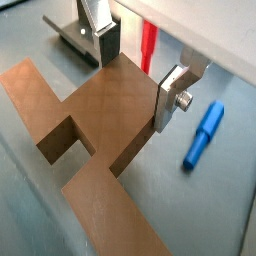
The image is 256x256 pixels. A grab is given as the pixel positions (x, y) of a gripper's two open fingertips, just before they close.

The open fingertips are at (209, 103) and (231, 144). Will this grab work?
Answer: No

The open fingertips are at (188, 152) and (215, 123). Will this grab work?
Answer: No

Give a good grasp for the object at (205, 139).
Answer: [[189, 125], [216, 148]]

